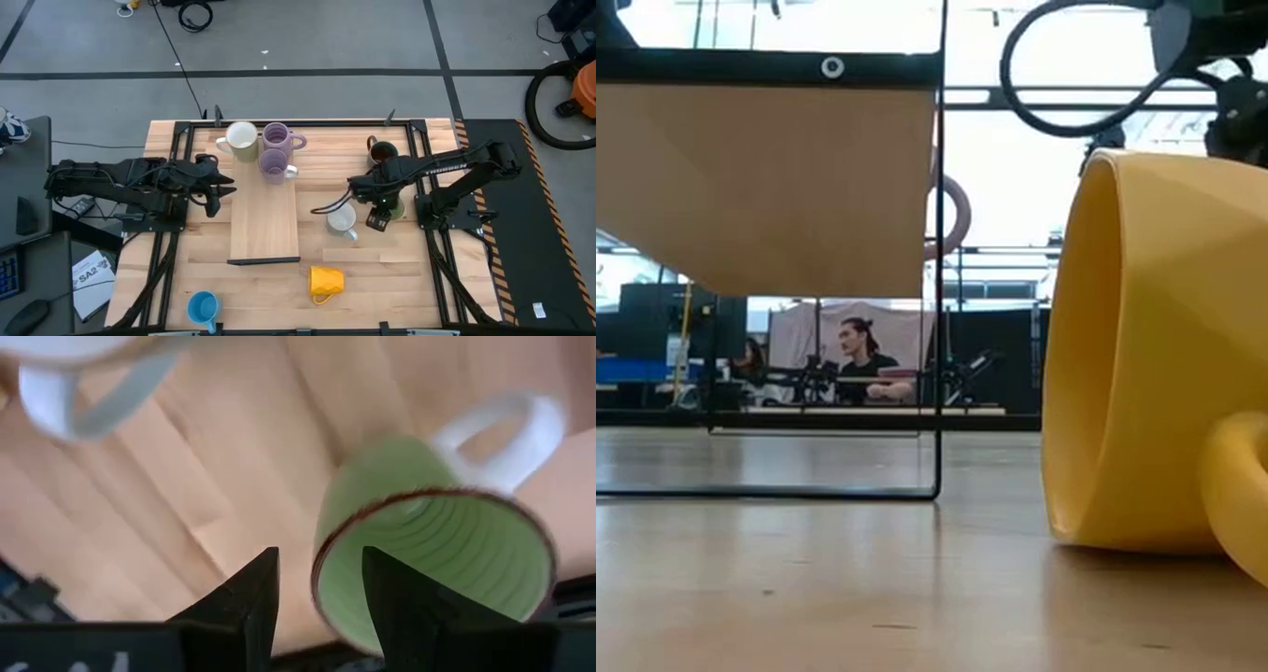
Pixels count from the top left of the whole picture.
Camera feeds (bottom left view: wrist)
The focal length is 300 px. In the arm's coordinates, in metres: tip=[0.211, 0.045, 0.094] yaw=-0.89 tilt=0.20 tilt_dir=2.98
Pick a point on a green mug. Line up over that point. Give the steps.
Green mug: pixel (437, 541)
Spot straight below the gripper: (335, 459)
Error right in the picture ≈ 0.055 m
Error up in the picture ≈ -0.021 m
Picture right, in the arm's axes = (cos(yaw), sin(yaw)) = (cos(-0.89), sin(-0.89)) = (0.629, -0.777)
Picture up, in the arm's axes = (-sin(yaw), cos(yaw)) = (0.777, 0.629)
Move = error right · picture right + error up · picture up = 0.055 · (0.629, -0.777) + (-0.021) · (0.777, 0.629) = (0.018, -0.056) m
Goal = tip + move = (0.211, 0.045) + (0.018, -0.056) = (0.229, -0.011) m
Distance to move = √(0.018² + (-0.056)²) = 0.059 m
Lined up before the move (within 0.02 m)? 0.059 ≥ 0.02, so no
